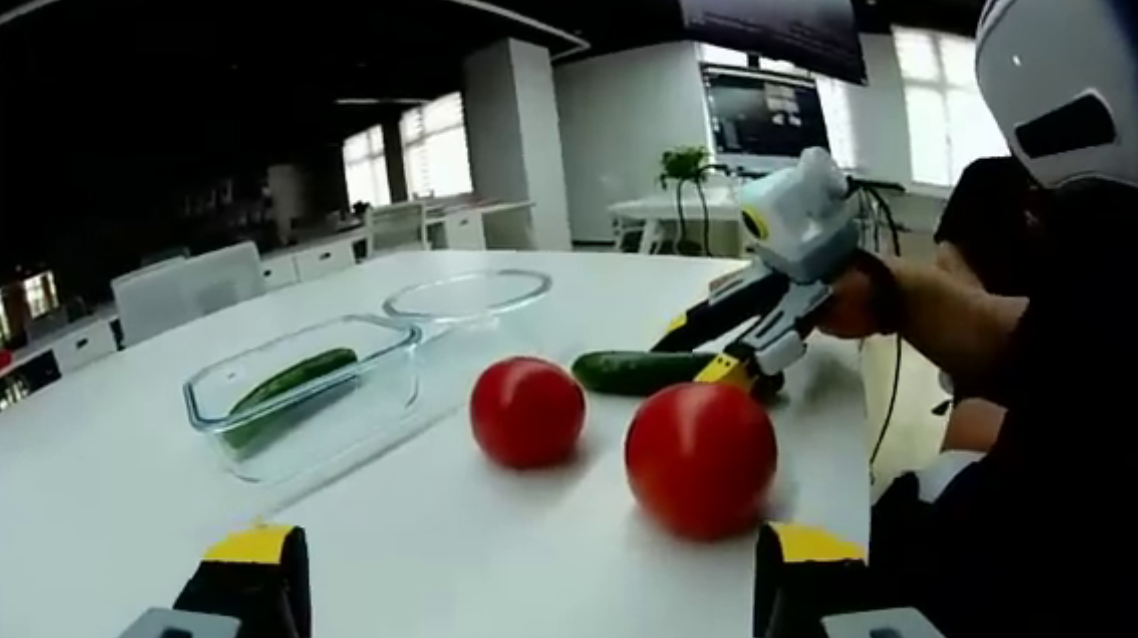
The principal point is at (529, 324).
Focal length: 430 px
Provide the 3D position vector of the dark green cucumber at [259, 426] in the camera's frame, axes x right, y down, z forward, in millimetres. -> (-179, 68, 235)
